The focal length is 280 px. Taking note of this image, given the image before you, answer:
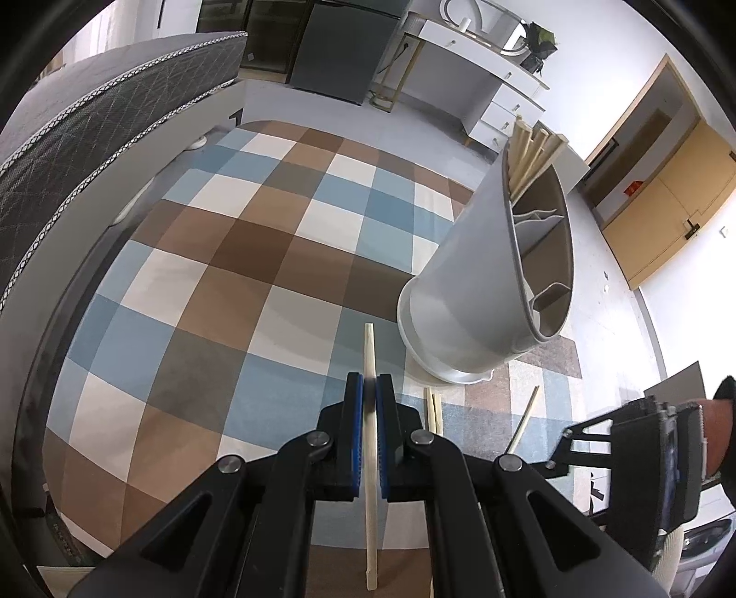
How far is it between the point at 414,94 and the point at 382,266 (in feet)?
7.116

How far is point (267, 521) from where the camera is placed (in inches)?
1.82

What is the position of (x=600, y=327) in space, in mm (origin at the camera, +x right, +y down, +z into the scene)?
(1255, 71, 1144)

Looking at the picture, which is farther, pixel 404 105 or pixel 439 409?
pixel 404 105

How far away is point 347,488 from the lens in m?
0.065

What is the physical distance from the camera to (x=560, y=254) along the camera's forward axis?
188 mm

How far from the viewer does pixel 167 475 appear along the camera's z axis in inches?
5.13

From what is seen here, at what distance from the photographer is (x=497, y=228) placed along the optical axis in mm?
130

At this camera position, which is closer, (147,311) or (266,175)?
(147,311)

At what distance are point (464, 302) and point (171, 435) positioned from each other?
0.213m

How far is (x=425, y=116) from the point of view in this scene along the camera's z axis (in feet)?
5.421

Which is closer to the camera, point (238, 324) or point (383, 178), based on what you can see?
point (238, 324)

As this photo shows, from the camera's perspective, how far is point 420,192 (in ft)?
1.248

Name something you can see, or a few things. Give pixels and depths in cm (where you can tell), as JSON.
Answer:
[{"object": "utensil holder", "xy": [465, 285], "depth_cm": 16.3}, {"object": "single chopstick", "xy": [370, 460]}]

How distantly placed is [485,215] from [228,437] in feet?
0.682

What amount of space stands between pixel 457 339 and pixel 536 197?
0.126 meters

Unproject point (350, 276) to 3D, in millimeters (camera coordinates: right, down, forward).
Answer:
(-15, -35, 261)

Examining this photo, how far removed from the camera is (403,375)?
230 mm
